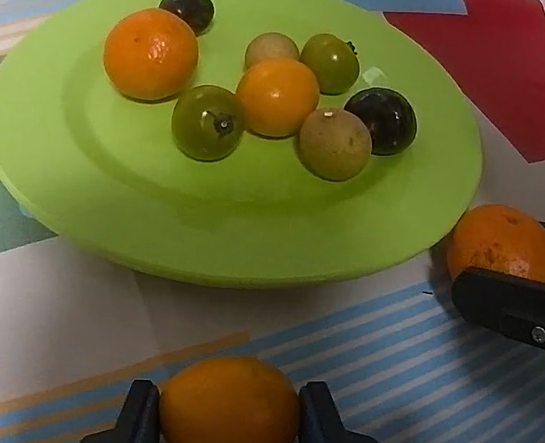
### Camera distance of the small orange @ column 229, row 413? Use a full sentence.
The estimated depth of the small orange @ column 229, row 413 from the camera is 9.9cm.

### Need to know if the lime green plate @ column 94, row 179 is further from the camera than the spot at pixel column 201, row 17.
nope

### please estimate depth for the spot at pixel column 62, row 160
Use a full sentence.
From the viewpoint of this photo, the spot at pixel column 62, row 160 is 16.1cm away.

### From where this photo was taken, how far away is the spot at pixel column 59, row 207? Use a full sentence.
The z-distance from the camera to the spot at pixel column 59, row 207 is 14.2cm.

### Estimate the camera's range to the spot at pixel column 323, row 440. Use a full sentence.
Relative to the camera, the spot at pixel column 323, row 440 sits at a depth of 9.1cm.

